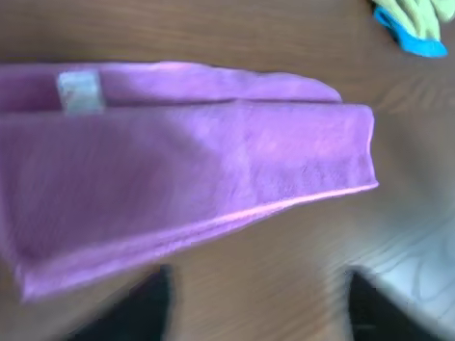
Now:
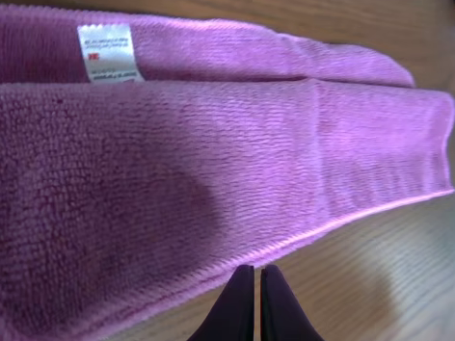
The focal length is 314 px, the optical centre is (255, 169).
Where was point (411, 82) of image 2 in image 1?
[338, 99]
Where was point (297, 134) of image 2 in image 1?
[225, 141]
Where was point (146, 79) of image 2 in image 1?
[107, 107]
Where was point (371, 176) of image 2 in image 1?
[298, 174]
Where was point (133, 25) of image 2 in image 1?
[100, 70]
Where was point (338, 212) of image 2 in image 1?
[265, 199]
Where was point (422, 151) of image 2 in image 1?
[348, 154]
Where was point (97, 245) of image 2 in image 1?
[74, 212]
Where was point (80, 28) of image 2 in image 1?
[61, 75]
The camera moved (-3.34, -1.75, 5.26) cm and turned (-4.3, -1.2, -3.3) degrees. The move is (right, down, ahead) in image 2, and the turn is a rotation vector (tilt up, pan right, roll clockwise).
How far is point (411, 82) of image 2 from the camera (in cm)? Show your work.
Same point in image 1: (338, 99)
Lens distortion: small
With the camera's turn undone = (338, 99) rotated by (4.3, 1.2, 3.3) degrees = (351, 79)
Disparity in x = 351 − 411 = -60 px
Pixels from centre = 351 − 255 = 96 px
Depth = (focal length × move right − pixels from centre × move ahead) / disparity = (314 × (-3.34) − 96 × 5.26) / (-60) = (-1048.76 − 504.96) / (-60) = -1553.72 / (-60) = 25.9 cm
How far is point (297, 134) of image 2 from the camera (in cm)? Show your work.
Same point in image 1: (225, 141)
Lens distortion: small
With the camera's turn undone = (225, 141) rotated by (4.3, 1.2, 3.3) degrees = (234, 116)
Disparity in x = 234 − 297 = -63 px
Pixels from centre = 234 − 255 = -21 px
Depth = (focal length × move right − pixels from centre × move ahead) / disparity = (314 × (-3.34) − (-21) × 5.26) / (-63) = (-1048.76 − (-110.46)) / (-63) = -938.3 / (-63) = 14.9 cm
